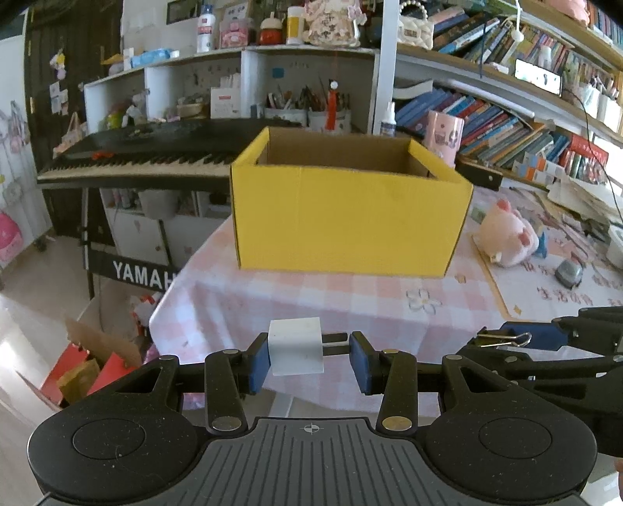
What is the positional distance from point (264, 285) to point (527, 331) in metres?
0.24

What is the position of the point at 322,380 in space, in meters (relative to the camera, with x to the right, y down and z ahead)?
(0.012, 0.141, 0.348)

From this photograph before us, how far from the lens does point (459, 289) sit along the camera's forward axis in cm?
30.6

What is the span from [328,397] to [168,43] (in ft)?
4.38

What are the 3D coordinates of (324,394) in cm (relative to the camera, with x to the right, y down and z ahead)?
(1.5, 16.9, 36.7)

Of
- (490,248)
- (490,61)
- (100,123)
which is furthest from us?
(100,123)

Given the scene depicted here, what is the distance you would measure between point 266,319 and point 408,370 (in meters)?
0.23

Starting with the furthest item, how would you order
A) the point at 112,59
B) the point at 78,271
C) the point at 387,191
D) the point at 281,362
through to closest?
the point at 78,271, the point at 112,59, the point at 387,191, the point at 281,362

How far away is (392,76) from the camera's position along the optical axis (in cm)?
59.6

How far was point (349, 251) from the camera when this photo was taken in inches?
11.68

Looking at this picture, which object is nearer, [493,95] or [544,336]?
[544,336]

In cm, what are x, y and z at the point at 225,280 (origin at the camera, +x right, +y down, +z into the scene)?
(-9.3, 1.2, 29.6)

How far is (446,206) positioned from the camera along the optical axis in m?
0.26

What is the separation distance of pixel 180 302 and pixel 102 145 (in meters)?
0.82

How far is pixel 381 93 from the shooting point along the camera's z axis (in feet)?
2.06

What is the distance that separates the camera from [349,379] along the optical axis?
0.33 m

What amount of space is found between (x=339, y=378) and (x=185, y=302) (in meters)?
0.20

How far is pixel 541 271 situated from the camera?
1.144ft

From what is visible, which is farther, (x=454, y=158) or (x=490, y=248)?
(x=454, y=158)

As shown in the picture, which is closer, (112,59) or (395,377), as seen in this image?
(395,377)

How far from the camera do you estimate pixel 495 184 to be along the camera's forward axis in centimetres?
62.3

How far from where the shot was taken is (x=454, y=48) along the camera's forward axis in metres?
0.56

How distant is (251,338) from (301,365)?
20.5 centimetres
